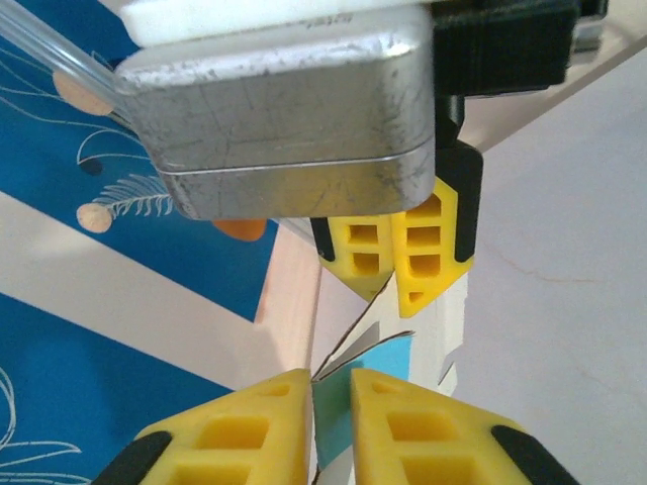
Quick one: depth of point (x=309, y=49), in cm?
The camera sees point (x=309, y=49) at a depth of 4.3 cm.
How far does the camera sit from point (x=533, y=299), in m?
From the viewpoint of this photo, point (x=533, y=299) is 0.470 m away.
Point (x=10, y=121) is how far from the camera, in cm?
From the viewpoint of this photo, point (x=10, y=121) is 57.8 cm away.
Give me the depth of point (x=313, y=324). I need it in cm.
Relative to the camera, point (x=313, y=324) sits at a depth of 80.8 cm.
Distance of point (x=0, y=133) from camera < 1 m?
Yes.
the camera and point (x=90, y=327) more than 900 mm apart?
No.
